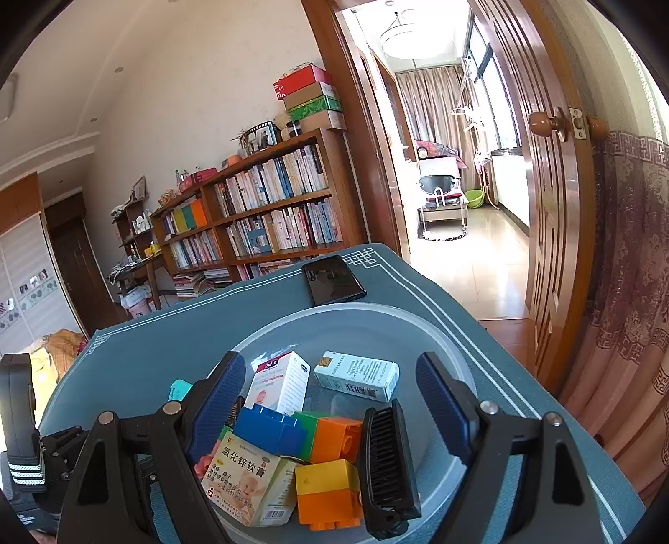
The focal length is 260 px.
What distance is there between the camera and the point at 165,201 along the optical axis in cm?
149.2

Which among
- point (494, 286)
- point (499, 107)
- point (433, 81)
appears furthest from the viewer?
point (433, 81)

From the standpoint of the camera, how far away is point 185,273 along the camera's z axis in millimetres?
1765

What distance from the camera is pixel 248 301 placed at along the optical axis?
431 millimetres

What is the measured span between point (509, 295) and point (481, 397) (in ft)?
5.574

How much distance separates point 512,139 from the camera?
7.311 feet

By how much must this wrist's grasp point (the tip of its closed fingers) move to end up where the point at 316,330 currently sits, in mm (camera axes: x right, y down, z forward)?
(-14, 7, 124)

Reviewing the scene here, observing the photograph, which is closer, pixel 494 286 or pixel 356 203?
pixel 356 203

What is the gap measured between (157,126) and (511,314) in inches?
117.32

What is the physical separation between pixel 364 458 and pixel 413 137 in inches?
194.38

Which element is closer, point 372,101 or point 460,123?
point 372,101

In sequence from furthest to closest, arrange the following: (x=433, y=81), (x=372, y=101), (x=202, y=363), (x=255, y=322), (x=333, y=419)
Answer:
1. (x=433, y=81)
2. (x=372, y=101)
3. (x=255, y=322)
4. (x=202, y=363)
5. (x=333, y=419)

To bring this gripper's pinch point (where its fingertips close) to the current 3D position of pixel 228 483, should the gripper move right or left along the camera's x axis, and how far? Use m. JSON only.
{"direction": "left", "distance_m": 0.060}

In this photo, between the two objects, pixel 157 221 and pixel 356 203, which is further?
pixel 157 221

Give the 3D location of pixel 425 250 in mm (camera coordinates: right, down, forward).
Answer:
(991, -373, 2534)

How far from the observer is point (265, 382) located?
0.193 m

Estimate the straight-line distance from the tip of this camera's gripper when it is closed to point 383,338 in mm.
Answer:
106

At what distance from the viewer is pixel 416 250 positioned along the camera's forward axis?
2.596 metres

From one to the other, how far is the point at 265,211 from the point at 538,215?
1.285 metres

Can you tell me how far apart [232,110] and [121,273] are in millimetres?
1766

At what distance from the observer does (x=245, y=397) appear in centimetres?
21.1

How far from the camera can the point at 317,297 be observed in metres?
0.368

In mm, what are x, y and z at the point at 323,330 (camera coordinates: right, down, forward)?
(-6, 43, 251)

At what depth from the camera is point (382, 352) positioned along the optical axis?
223 mm

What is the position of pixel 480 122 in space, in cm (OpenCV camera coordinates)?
(243.1, -263.8, 300.1)

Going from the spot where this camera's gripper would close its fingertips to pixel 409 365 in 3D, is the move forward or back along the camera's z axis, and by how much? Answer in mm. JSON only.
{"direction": "forward", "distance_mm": 71}

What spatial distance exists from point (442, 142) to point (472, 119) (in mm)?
766
